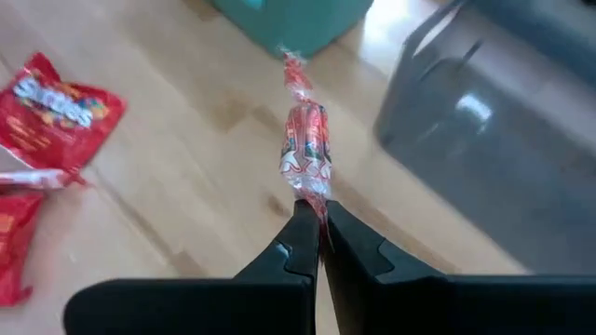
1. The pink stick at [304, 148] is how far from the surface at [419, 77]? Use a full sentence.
The surface at [419, 77] and the pink stick at [304, 148] sit about 0.196 metres from each other.
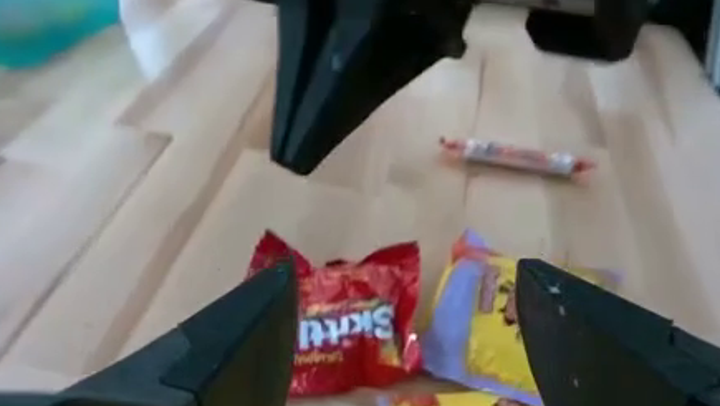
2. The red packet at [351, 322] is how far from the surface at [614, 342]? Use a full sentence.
The surface at [614, 342] and the red packet at [351, 322] sit about 0.145 metres from each other.
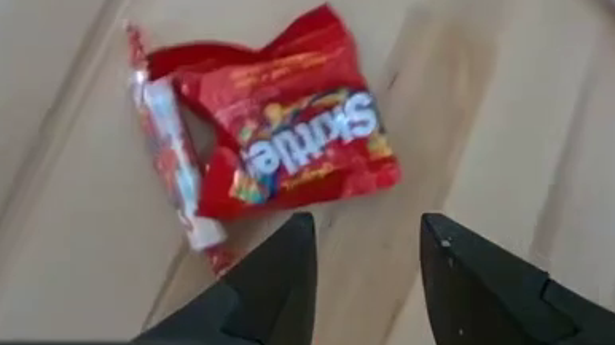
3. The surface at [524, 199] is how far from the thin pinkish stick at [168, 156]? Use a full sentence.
The thin pinkish stick at [168, 156] and the surface at [524, 199] sit about 0.143 metres from each other.
